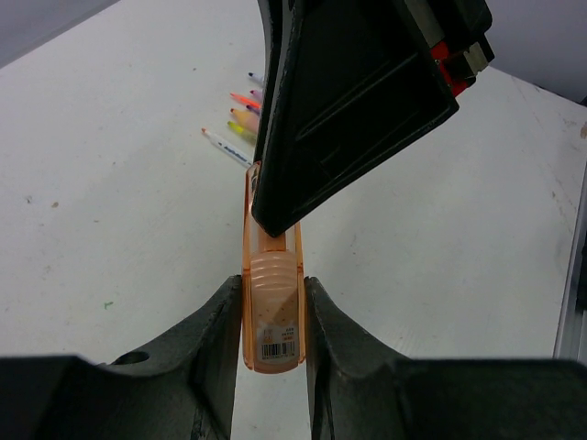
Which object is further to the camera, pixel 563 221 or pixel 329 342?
pixel 563 221

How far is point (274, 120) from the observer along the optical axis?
123 millimetres

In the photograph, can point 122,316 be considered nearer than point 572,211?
Yes

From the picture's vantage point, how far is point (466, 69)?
117 millimetres

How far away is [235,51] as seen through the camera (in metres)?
0.51

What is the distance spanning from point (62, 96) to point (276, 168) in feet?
1.42

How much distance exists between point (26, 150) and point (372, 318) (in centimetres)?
40.6

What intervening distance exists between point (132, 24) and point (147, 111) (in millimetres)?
182

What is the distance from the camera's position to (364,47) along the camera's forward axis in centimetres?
12.0

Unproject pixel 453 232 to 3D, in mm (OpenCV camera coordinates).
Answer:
(170, 11, 393)

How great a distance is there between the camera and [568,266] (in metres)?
0.39

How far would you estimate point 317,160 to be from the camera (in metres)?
0.13

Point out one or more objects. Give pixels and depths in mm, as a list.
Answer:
- barcode label [281,347]: 138 mm

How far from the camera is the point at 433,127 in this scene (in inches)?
4.89

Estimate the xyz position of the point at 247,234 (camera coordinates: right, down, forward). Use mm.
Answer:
(-20, 4, 139)

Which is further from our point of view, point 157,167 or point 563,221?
point 563,221

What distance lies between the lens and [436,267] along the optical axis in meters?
0.37

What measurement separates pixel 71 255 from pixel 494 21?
663mm
